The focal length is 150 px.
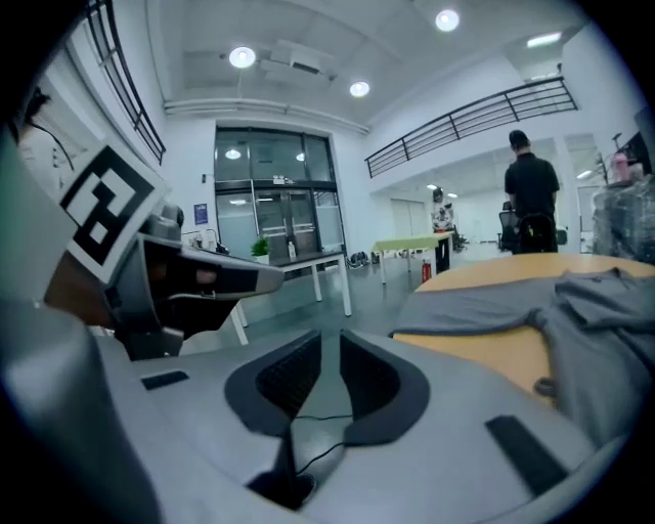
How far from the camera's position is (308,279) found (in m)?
3.91

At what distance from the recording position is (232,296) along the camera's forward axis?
117mm

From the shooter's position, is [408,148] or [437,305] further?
[408,148]

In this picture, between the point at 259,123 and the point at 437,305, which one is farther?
the point at 259,123

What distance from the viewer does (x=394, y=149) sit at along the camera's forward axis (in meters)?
4.03

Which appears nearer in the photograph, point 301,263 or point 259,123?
point 301,263

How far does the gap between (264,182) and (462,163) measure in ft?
16.48

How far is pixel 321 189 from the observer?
4636 mm

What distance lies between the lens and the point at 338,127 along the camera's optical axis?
4423mm

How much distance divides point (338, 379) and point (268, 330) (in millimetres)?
1079

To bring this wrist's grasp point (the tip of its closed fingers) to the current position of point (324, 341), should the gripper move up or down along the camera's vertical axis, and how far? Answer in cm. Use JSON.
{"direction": "down", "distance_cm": 74.0}

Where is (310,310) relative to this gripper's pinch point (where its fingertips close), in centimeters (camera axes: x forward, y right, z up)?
(194.9, -26.1, -70.8)

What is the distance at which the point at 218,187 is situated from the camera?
304.8 cm

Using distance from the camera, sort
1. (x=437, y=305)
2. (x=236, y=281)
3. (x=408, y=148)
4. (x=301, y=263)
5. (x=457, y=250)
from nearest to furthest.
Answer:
(x=236, y=281) < (x=437, y=305) < (x=301, y=263) < (x=408, y=148) < (x=457, y=250)

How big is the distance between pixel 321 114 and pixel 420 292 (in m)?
5.51

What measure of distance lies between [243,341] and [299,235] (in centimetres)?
340.7

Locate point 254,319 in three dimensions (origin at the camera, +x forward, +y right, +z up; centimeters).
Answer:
(192.6, -104.9, -89.1)

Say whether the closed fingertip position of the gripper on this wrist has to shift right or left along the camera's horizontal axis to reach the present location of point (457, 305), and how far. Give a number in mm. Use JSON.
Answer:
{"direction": "right", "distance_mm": 250}

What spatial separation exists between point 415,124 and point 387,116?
3.863 feet

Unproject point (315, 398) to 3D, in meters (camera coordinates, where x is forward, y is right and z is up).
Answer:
(0.731, -0.086, -0.863)

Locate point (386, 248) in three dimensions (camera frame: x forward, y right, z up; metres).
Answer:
(2.446, 0.925, 0.123)

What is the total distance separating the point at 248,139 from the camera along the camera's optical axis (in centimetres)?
342.3

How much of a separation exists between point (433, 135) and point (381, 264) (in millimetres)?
3752

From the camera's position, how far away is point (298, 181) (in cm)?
414.3

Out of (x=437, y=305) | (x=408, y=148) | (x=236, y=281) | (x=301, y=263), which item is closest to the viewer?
(x=236, y=281)

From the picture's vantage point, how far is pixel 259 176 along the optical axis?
3698 mm

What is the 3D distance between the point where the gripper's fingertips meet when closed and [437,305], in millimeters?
271
